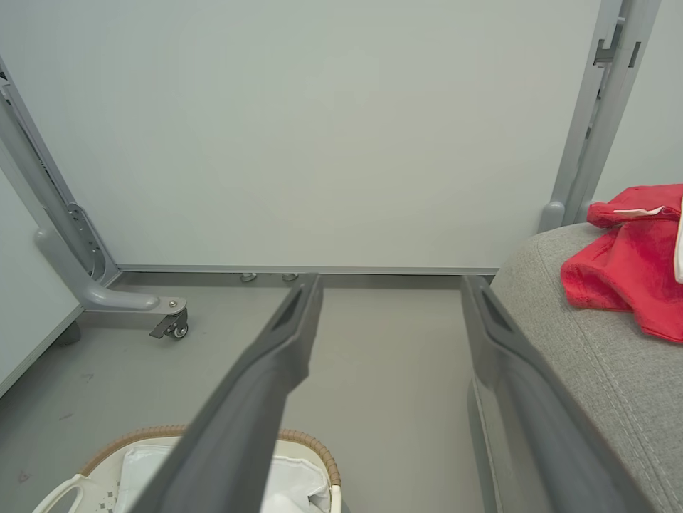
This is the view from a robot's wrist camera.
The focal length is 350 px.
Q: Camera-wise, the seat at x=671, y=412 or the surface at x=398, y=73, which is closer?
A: the seat at x=671, y=412
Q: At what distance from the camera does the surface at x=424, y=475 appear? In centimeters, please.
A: 47.9 cm
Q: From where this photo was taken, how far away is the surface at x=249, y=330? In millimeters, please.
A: 752 mm
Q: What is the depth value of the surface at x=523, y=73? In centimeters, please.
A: 50.4 cm
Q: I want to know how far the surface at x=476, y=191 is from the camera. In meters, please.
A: 0.623 m
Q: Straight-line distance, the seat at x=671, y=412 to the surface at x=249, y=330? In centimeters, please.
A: 69.0 cm
